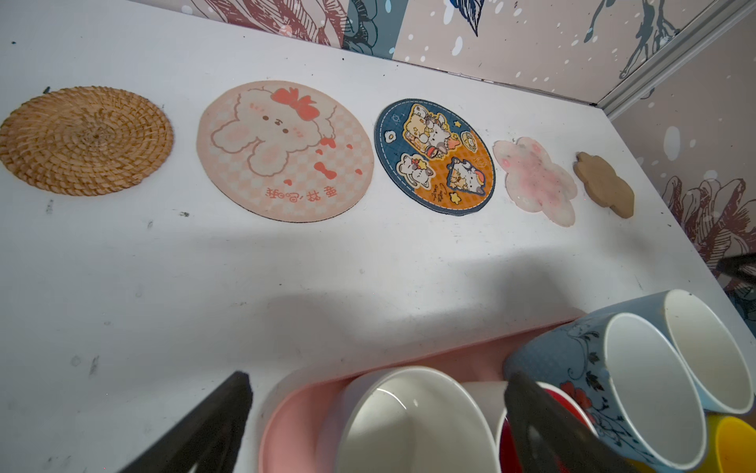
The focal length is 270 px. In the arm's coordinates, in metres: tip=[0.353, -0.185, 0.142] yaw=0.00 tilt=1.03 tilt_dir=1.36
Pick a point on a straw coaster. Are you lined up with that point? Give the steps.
Straw coaster: at (85, 140)
Where the gripper would land if it went straight down: (321, 387)
Gap right in the image: about -0.210 m
Gap up in the image: about 0.165 m
Image right, in the arm's axes = (cos(yaw), sin(yaw)) = (cos(0.00), sin(0.00)) = (1.000, 0.000)
Image up, in the arm's axes = (-sin(yaw), cos(yaw)) = (0.000, 1.000)
Move = gap right * image right + gap up * image up = -0.210 * (1.000, 0.000) + 0.165 * (0.000, 1.000) = (-0.210, 0.165) m
Goal = tip + move = (0.353, -0.185) + (-0.210, 0.165) = (0.143, -0.020) m
Distance to move = sqrt((-0.210)^2 + 0.165^2) = 0.267 m
Lined up (within 0.02 m)? 0.267 >= 0.02, so no
